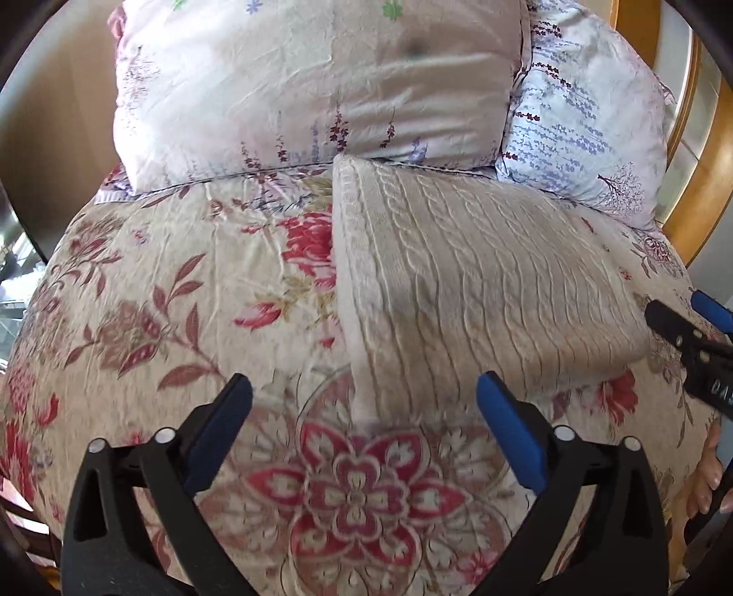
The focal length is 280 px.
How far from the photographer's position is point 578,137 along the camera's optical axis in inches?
10.08

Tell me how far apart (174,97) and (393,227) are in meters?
0.280

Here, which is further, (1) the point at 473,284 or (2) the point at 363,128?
(2) the point at 363,128

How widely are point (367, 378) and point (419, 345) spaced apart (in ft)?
0.100

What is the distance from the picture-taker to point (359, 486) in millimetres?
124

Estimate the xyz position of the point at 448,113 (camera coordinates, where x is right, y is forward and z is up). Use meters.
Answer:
(0.094, 0.259, 0.210)

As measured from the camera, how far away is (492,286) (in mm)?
151

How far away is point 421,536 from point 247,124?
35.5cm

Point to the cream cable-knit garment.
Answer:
(457, 284)

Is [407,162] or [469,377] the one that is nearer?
[469,377]

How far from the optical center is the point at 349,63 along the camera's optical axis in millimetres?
198

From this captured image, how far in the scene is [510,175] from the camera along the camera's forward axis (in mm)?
322

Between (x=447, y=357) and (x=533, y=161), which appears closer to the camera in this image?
(x=447, y=357)

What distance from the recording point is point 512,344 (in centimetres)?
14.0

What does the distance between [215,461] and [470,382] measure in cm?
11.6

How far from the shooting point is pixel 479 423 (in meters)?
0.146

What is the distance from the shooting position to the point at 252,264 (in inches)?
8.37

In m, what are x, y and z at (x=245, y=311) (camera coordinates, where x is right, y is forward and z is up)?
(-0.084, 0.187, -0.009)
